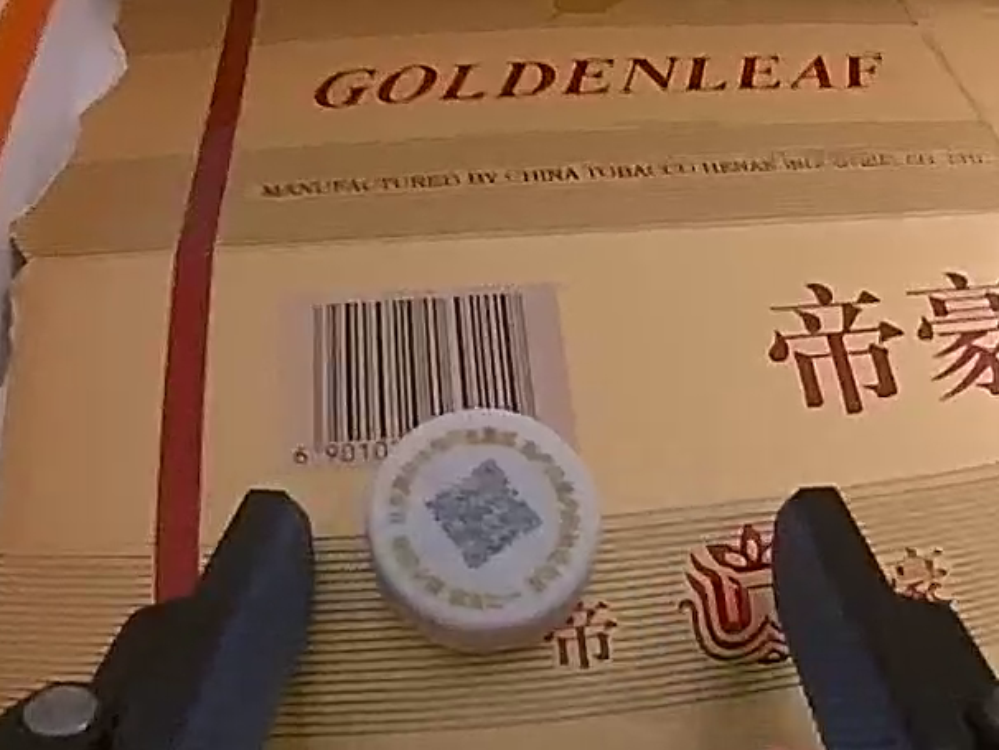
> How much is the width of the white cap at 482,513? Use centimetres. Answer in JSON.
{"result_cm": 2.9}
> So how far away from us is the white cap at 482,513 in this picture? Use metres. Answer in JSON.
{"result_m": 0.119}
